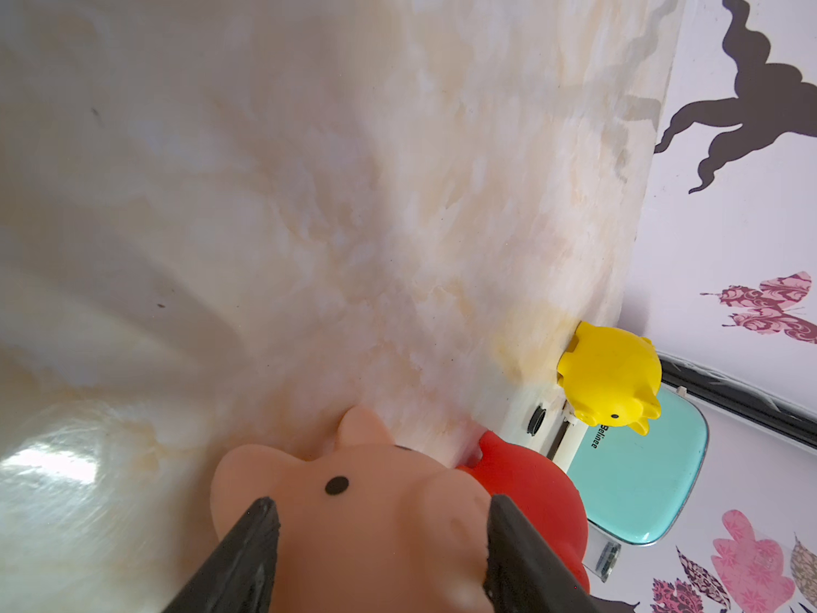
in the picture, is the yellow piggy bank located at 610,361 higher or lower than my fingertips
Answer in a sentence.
In the picture, the yellow piggy bank located at 610,361 appears higher than the fingertips.

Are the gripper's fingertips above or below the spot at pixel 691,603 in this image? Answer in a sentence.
The gripper's fingertips appear above the spot at pixel 691,603 in the image.

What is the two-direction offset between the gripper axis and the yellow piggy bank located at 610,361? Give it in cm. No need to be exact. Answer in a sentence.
The sideways and vertical offset from the gripper's axis to the yellow piggy bank located at 610,361 is 28 cm to the right and 15 cm down.

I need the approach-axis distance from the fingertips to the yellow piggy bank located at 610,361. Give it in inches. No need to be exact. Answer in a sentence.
The forward offset of the yellow piggy bank located at 610,361 from the gripper's fingertips along the approach axis is 12 in.

